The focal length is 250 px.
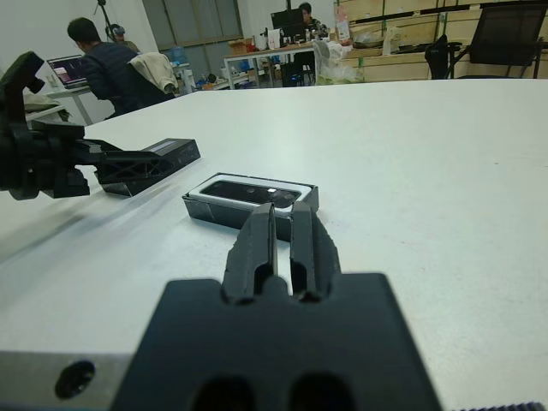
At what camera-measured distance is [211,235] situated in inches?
8.05

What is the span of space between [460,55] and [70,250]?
2854 mm

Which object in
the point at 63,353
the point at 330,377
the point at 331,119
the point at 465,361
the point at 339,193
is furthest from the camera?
the point at 331,119

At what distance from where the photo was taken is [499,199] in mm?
192

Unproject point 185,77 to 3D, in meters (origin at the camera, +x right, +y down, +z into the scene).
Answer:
(-1.369, -1.994, 3.554)

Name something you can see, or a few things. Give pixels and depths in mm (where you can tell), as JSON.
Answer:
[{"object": "open laptop", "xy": [66, 70], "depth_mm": 2248}, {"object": "black mesh office chair", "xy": [505, 33]}]

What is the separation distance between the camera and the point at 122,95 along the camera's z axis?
1953mm

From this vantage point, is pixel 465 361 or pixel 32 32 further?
pixel 32 32

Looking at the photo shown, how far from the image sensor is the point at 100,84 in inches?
74.20

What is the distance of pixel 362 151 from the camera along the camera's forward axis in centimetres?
30.0

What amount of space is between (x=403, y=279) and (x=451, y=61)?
2.713 meters

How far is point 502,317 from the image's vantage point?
120 mm

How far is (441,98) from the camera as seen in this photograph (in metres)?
0.431

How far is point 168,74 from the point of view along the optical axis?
6.614 ft

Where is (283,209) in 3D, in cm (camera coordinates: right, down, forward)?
(0.1, -0.7, 17.7)

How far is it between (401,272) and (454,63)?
2.721 metres

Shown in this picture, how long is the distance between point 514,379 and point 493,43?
2.704 metres

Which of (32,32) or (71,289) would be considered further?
(32,32)
